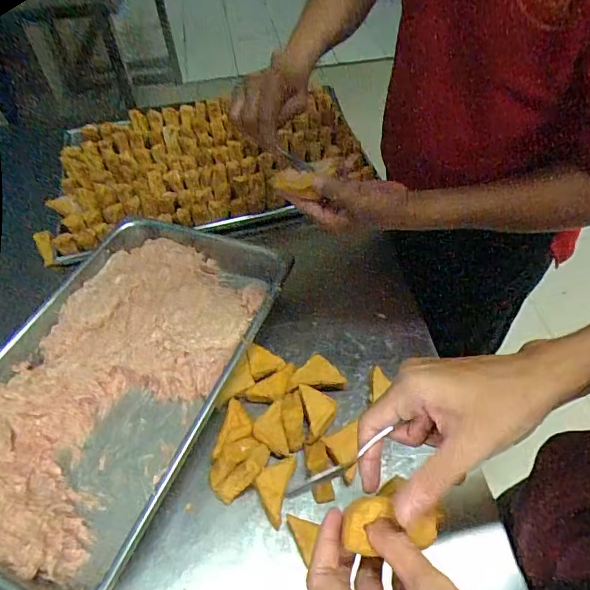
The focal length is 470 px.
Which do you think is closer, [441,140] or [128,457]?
[128,457]

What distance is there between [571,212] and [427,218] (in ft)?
0.54

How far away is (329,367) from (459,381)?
352 millimetres

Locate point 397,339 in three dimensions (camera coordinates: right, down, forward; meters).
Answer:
(0.158, 0.069, 0.723)

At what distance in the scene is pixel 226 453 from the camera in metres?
0.59

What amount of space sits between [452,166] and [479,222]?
0.21 metres

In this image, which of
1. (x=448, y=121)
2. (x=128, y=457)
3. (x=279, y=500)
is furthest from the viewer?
(x=448, y=121)

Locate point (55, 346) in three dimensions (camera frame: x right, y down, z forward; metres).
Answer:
(-0.361, 0.077, 0.703)

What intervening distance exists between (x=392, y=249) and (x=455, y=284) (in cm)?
14.4

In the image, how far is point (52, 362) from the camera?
68.7cm

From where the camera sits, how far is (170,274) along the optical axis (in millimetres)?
777

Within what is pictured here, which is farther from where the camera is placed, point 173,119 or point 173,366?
point 173,119

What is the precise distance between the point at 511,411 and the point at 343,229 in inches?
14.21

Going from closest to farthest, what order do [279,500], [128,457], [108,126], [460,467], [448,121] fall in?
[460,467], [279,500], [128,457], [448,121], [108,126]

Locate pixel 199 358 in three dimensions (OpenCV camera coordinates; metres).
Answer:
(-0.136, 0.091, 0.666)

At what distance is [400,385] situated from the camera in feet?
1.11

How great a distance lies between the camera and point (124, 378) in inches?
26.67

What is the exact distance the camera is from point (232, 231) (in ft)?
3.00

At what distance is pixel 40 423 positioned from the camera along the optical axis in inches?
24.96

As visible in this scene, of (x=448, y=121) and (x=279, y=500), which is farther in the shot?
(x=448, y=121)

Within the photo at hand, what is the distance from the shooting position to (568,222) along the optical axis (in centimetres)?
56.3

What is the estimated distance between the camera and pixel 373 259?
78.8cm

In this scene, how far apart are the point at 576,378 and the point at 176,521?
0.48 meters
